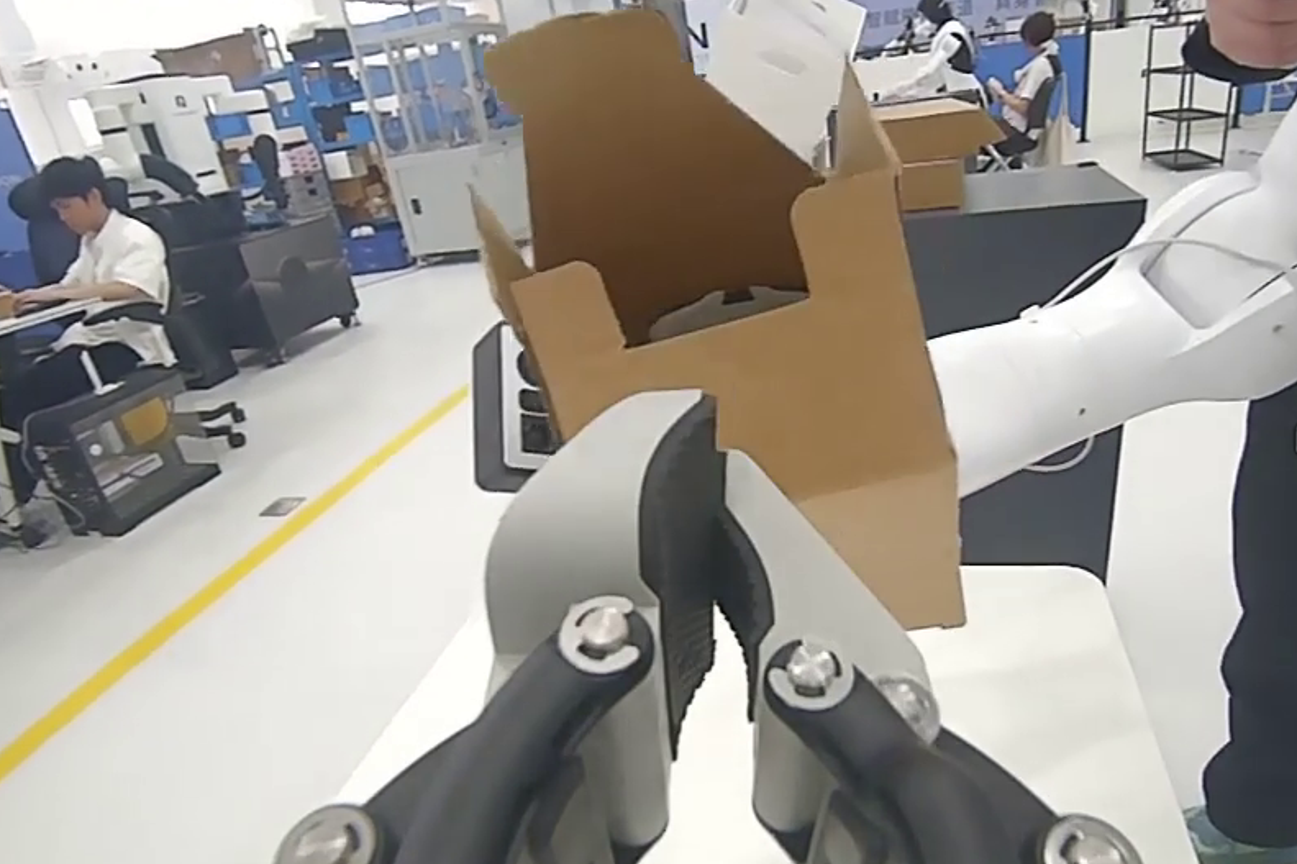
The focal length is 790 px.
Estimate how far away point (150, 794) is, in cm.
151.7
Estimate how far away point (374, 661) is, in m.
1.805
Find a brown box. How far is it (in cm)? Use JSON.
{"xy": [933, 133], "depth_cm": 113.8}
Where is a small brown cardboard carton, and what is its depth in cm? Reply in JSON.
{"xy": [663, 200], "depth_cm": 16.9}
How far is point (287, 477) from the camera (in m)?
2.807
